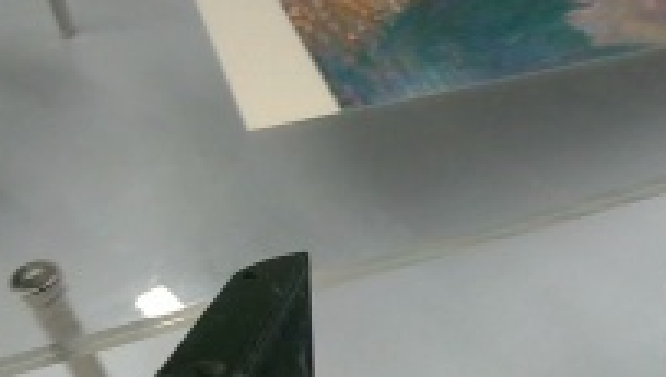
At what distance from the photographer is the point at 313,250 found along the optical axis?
21.4 centimetres

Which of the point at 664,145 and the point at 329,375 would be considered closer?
the point at 329,375

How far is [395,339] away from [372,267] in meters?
0.03

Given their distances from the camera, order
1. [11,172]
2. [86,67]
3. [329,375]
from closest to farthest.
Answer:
1. [329,375]
2. [11,172]
3. [86,67]

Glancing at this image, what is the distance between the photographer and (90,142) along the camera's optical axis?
10.86 inches

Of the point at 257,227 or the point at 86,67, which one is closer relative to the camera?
the point at 257,227

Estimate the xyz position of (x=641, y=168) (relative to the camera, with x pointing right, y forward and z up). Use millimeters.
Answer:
(94, 209, 6)

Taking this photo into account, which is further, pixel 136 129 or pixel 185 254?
pixel 136 129

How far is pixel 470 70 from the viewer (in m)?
0.19

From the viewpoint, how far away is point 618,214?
0.20 metres

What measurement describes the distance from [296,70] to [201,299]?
7.2 centimetres

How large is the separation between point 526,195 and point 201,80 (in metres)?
0.14

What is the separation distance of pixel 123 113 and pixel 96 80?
0.03m

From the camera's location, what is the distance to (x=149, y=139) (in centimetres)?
27.1

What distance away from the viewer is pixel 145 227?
23.7 cm

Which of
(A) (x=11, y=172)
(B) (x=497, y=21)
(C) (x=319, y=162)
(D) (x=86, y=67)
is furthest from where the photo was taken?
(D) (x=86, y=67)

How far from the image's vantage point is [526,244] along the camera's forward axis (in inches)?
7.79

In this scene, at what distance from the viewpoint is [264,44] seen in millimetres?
197

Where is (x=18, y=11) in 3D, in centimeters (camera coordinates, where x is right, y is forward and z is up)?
(-14.2, 36.0, 8.0)

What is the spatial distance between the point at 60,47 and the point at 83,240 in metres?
0.12

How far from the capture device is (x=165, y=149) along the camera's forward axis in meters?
0.27

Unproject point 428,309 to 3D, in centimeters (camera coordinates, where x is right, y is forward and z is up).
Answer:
(2.6, 19.0, -3.3)

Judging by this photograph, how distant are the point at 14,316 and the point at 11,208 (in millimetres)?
50
